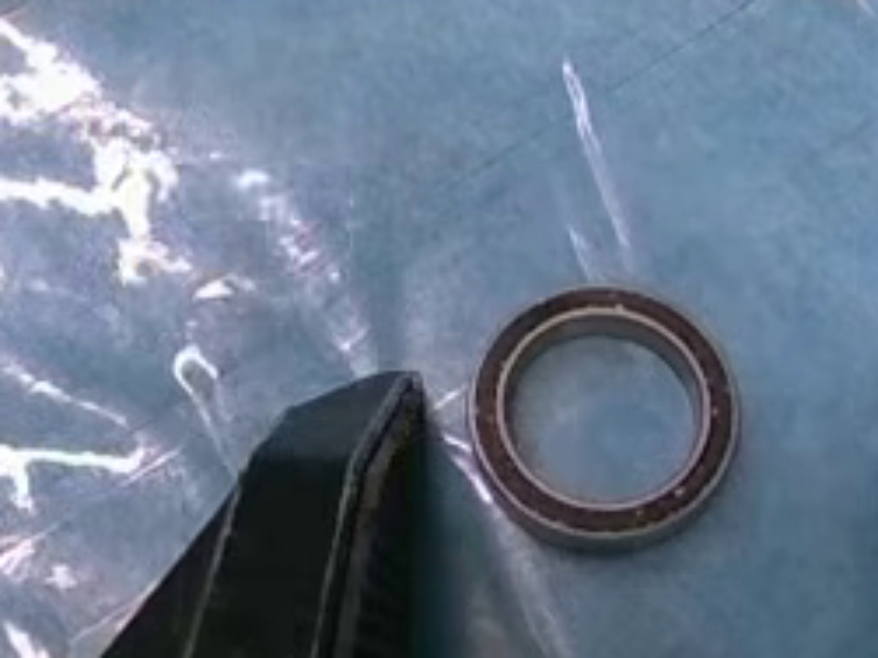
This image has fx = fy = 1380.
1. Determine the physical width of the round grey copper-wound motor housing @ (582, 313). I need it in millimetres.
20 millimetres.
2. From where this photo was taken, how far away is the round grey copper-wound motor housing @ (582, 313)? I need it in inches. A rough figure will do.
4 inches.
